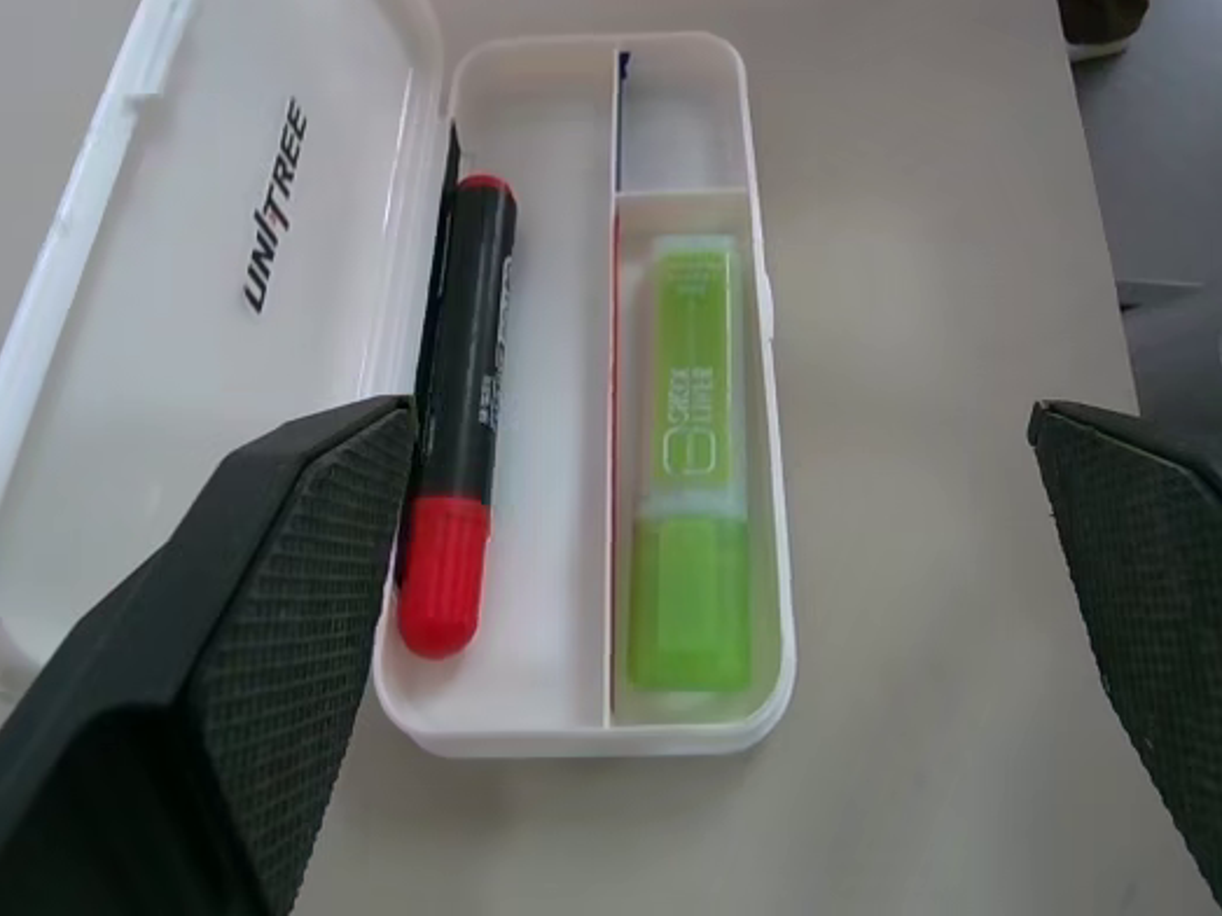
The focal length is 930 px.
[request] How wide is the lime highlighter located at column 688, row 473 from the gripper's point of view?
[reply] ~24 millimeters.
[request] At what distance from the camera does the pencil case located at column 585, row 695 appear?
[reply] ~192 millimeters.
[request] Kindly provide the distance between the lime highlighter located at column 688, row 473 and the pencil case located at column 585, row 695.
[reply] ~53 millimeters.
